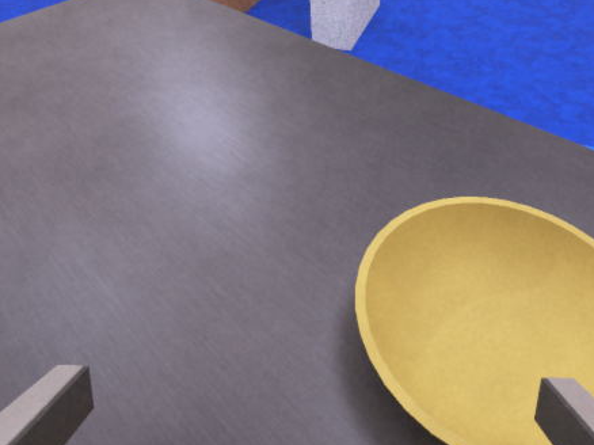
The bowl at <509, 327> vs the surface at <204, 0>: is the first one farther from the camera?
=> Nope.
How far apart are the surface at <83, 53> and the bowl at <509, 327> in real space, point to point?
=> 313 millimeters.
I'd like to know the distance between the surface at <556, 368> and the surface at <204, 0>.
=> 356 millimeters.
